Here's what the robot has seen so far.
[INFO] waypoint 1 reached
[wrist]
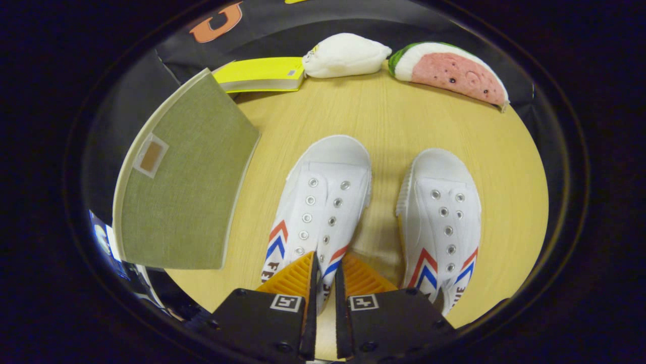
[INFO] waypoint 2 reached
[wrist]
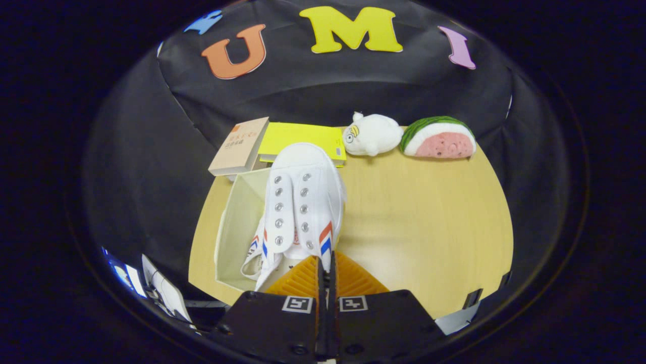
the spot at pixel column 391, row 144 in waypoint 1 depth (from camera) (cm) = 20.3
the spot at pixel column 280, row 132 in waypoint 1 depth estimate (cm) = 24.3
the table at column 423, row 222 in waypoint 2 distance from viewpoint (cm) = 31.2
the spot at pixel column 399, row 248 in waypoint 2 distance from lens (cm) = 28.5
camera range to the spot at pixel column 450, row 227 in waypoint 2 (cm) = 28.6
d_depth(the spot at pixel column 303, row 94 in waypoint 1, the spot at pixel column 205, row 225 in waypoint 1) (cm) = 12.0
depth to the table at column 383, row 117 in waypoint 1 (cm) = 22.1
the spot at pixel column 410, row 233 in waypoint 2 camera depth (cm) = 30.1
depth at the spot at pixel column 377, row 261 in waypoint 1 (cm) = 14.9
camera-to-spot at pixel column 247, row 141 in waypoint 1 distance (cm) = 21.7
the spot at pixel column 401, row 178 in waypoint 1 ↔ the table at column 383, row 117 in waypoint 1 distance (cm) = 11.9
